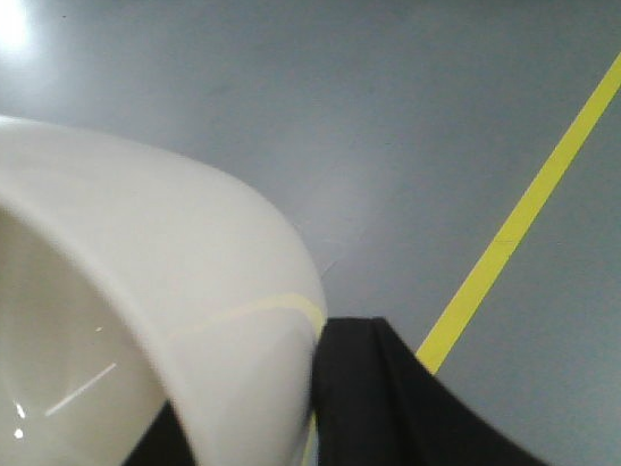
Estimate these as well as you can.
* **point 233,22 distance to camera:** 213 centimetres
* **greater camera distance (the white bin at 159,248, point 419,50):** point 419,50
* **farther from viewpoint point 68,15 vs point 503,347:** point 68,15
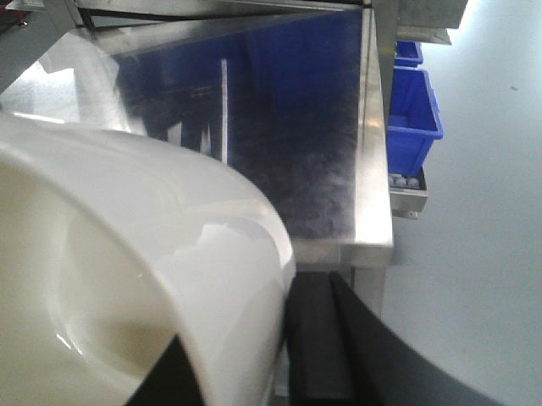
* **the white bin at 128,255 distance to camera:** 7 centimetres
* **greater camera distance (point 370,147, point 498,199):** point 498,199
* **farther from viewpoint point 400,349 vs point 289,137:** point 289,137
